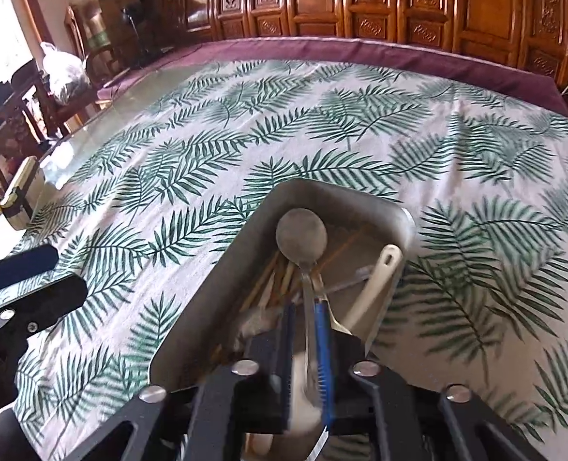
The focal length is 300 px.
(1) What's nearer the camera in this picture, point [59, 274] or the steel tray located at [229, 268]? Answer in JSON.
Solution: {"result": "steel tray located at [229, 268]"}
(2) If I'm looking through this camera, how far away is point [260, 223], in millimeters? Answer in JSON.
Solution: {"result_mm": 247}
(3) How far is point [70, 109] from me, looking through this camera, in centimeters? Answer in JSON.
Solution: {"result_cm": 127.7}
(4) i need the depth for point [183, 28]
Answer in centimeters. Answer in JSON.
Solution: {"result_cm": 138.7}
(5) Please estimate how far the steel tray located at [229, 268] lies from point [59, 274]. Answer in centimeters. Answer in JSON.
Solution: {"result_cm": 28.2}
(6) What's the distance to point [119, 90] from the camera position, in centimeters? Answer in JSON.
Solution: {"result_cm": 113.4}
